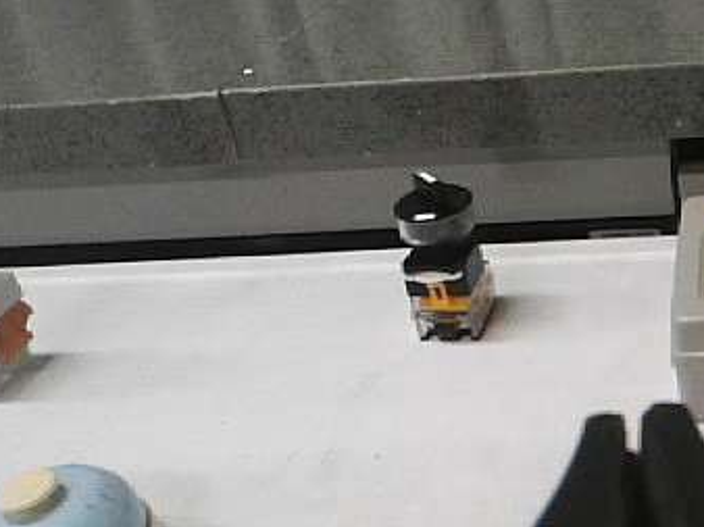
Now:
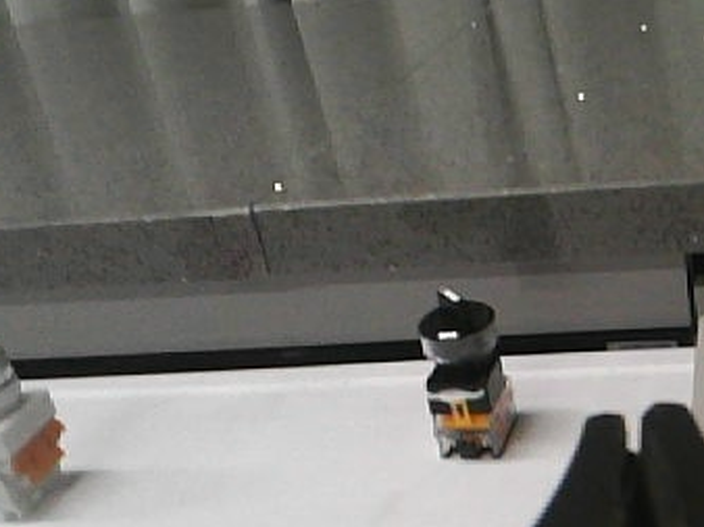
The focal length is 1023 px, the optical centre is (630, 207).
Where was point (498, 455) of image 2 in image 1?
[478, 337]
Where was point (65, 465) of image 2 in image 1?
[34, 348]
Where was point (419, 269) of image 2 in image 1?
[394, 154]
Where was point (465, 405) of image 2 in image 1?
[443, 286]
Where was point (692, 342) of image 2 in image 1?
[676, 228]
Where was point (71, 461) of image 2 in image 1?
[40, 344]
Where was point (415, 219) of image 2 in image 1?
[390, 102]
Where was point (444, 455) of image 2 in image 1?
[422, 337]
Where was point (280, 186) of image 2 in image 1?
[249, 70]
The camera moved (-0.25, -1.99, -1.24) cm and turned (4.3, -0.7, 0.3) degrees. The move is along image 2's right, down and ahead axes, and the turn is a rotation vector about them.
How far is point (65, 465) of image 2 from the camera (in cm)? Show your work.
Match in image 1: (34, 348)
Lens distortion: too large to triangulate
Depth by eye ≈ 50.8 cm
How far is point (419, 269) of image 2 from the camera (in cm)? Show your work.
Match in image 1: (394, 154)
Lens distortion: small
Corrected for the turn = (394, 154) rotated by (-4.3, 0.7, -0.3) degrees = (407, 232)
Disparity in y = 232 − 269 = -37 px
Pixels from centre = 232 − 207 = 25 px
Depth = (focal length × move down − pixels from centre × move ahead) ÷ disparity = (1023 × (-1.99) − 25 × (-1.24)) ÷ (-37) = (-2035.77 − (-31)) ÷ (-37) = -2004.77 ÷ (-37) = 54.2 cm
